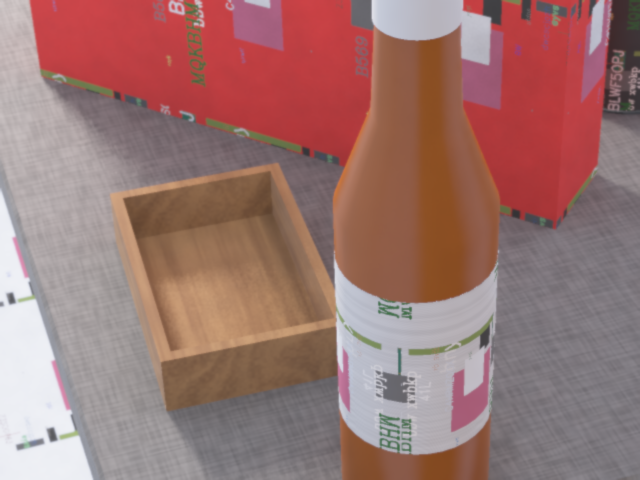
Q: How far back from the lens is the tray near [226, 285]?
A: 793 mm
Q: Depth order question: does the point at [421, 350] come after the point at [239, 19] going away from the camera? True or false?
A: false
Q: What is the depth value of the point at [534, 100]?
A: 785 mm
Q: The point at [211, 348] nearer to the lens than the point at [368, 259]? True or false?
A: false
Q: Tell me how far it is between the point at [421, 350] and the tray near [226, 285].
A: 192 mm
Q: Camera distance of the point at [418, 443]?
A: 648 mm
